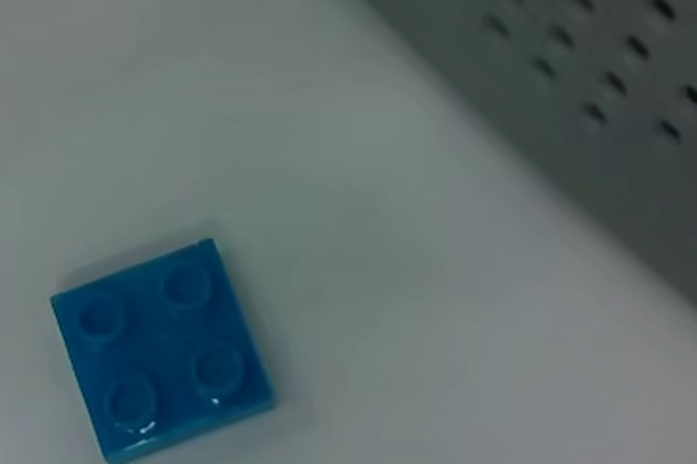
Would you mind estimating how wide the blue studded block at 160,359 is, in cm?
3.2 cm

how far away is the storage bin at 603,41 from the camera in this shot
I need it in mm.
170 mm

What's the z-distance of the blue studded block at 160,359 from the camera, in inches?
8.1 in

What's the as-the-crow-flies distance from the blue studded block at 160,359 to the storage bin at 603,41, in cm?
8.9 cm

